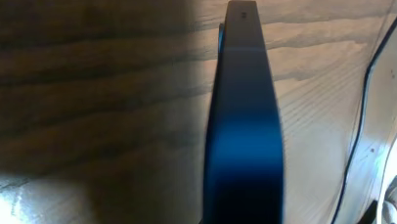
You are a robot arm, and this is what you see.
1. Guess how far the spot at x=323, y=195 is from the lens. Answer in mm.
298 millimeters
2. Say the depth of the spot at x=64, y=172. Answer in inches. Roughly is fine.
4 inches
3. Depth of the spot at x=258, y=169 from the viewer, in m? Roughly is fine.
0.05 meters
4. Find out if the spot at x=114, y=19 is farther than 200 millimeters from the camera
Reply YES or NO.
NO
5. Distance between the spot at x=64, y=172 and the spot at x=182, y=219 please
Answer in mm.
66 millimeters
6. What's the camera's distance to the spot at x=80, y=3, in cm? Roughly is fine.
8 centimeters
